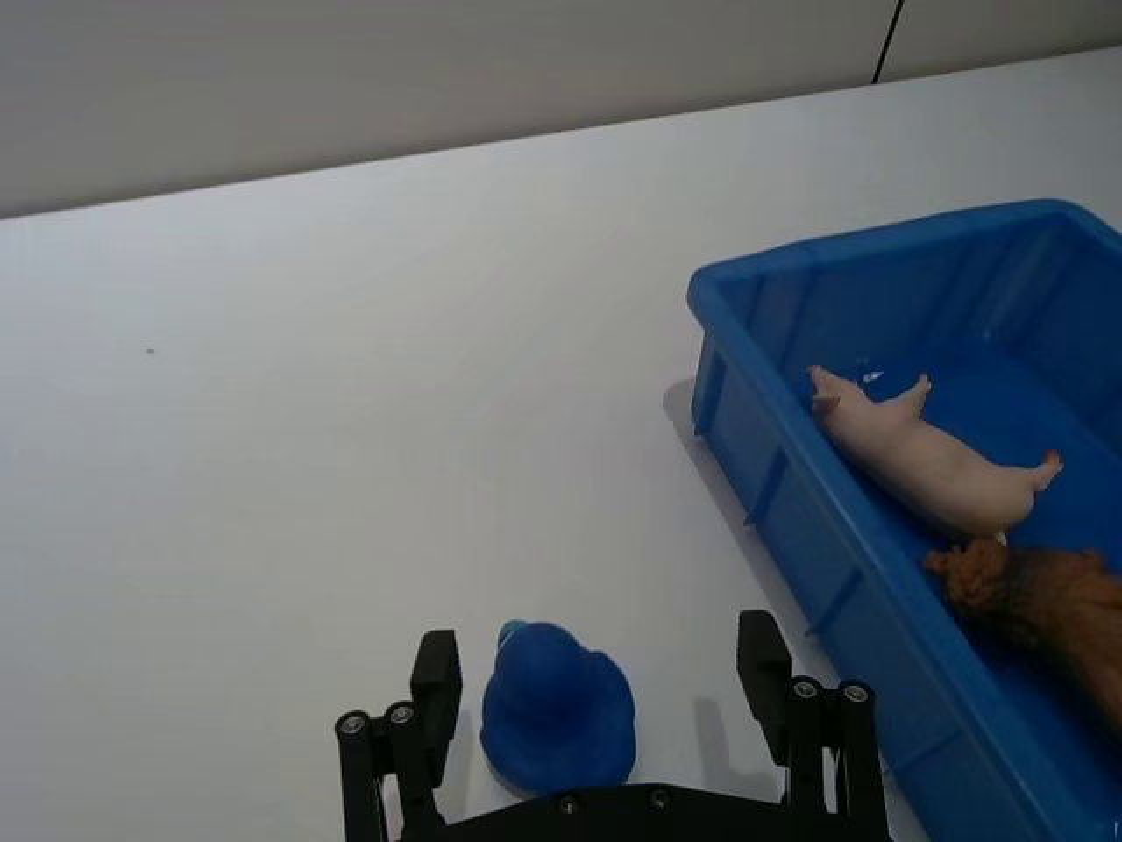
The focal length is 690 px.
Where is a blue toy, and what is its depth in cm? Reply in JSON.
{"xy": [558, 706], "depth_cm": 17.3}
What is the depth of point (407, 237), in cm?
36.0
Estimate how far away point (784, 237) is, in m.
0.376
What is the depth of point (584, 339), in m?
0.317
